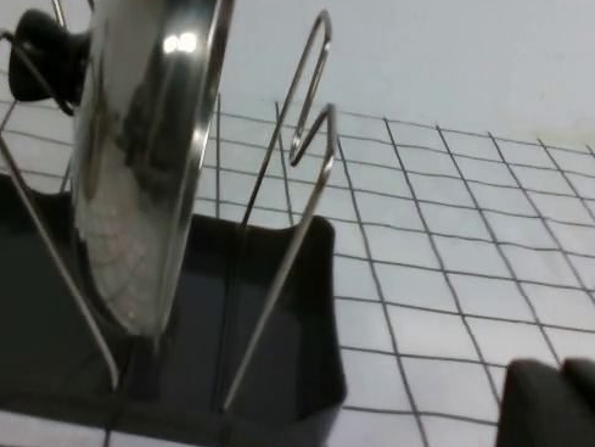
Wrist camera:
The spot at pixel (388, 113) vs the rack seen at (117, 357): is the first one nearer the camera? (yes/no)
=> No.
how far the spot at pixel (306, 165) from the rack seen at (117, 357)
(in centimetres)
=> 23.4
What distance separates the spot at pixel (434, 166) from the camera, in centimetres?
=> 58.3
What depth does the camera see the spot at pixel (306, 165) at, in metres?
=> 0.541
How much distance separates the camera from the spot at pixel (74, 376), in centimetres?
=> 34.1
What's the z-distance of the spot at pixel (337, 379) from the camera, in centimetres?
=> 35.4
